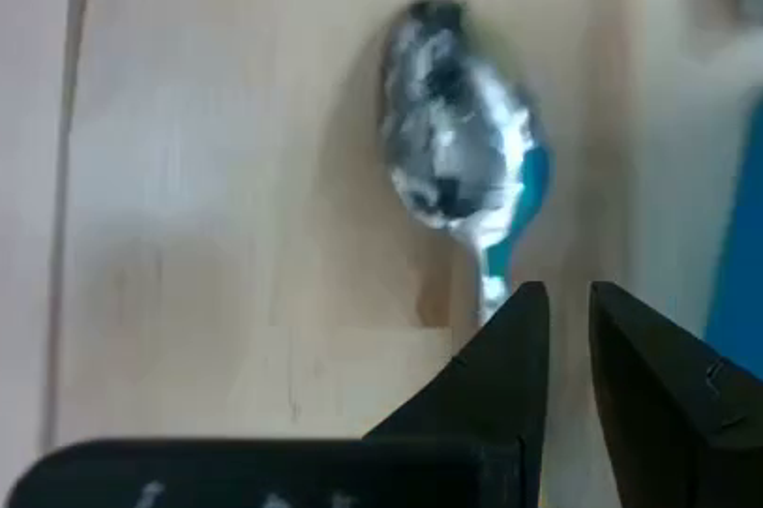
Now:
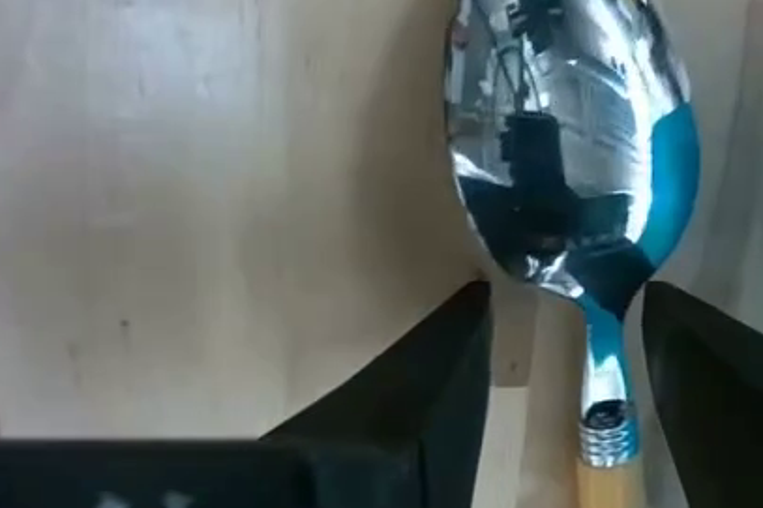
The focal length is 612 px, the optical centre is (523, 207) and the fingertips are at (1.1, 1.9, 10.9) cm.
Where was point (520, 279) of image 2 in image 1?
[437, 233]
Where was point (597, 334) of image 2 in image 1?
[492, 263]
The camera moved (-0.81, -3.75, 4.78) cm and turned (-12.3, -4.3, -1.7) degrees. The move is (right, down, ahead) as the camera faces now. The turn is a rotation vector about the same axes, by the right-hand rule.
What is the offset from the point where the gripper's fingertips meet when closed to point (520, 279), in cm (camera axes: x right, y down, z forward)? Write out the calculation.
In image 1: (437, 233)
Lens distortion: small
Corrected for the turn = (437, 233) rotated by (12.3, 4.3, 1.7) degrees = (484, 99)
Disparity in y = 99 − 279 = -180 px
Pixels from centre = 99 − 207 = -108 px
Depth = (focal length × move down − pixels from centre × move ahead) / disparity = (612 × (-3.75) − (-108) × 4.78) / (-180) = (-2295 − (-516.24)) / (-180) = -1778.76 / (-180) = 9.9 cm
Right of the camera = (x − centre x) × depth / focal length = (520 − 523) × 9.9 / 612 = 0.0 cm
Down from the camera = (y − centre y) × depth / focal length = (279 − 207) × 9.9 / 612 = 1.2 cm
From the fingertips = (right, down, depth) − fingertips = (0.0, 1.2, 9.9) − (1.1, 1.9, 10.9) = (-1.1, -0.7, -1.0) cm
Between the fingers? maybe
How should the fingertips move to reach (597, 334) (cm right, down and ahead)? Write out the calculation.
In image 1: (492, 263)
Lens distortion: small
Corrected for the turn = (492, 263) rotated by (12.3, 4.3, 1.7) degrees = (538, 131)
Disparity in y = 131 − 334 = -203 px
Pixels from centre = 131 − 207 = -76 px
Depth = (focal length × move down − pixels from centre × move ahead) / disparity = (612 × (-3.75) − (-76) × 4.78) / (-203) = (-2295 − (-363.28)) / (-203) = -1931.72 / (-203) = 9.5 cm
Right of the camera = (x − centre x) × depth / focal length = (597 − 523) × 9.5 / 612 = 1.1 cm
Down from the camera = (y − centre y) × depth / focal length = (334 − 207) × 9.5 / 612 = 2.0 cm
From the fingertips = (right, down, depth) − fingertips = (1.1, 2.0, 9.5) − (1.1, 1.9, 10.9) = (0.0, 0.1, -1.4) cm
Between the fingers? yes
